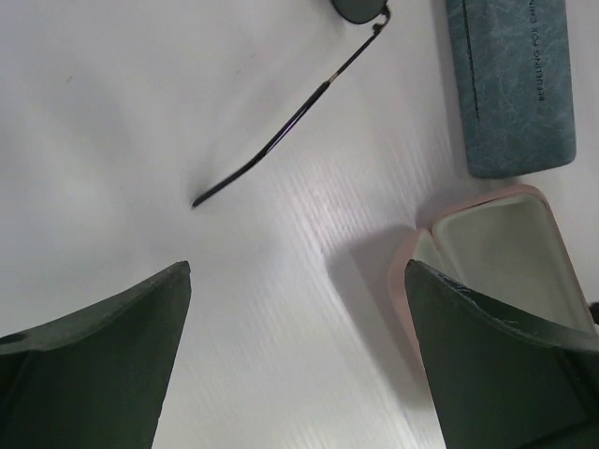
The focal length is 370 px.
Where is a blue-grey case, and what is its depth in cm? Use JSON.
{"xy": [508, 42], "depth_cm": 22.4}
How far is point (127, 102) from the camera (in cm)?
18.9
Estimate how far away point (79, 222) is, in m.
0.186
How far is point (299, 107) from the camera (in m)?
0.219
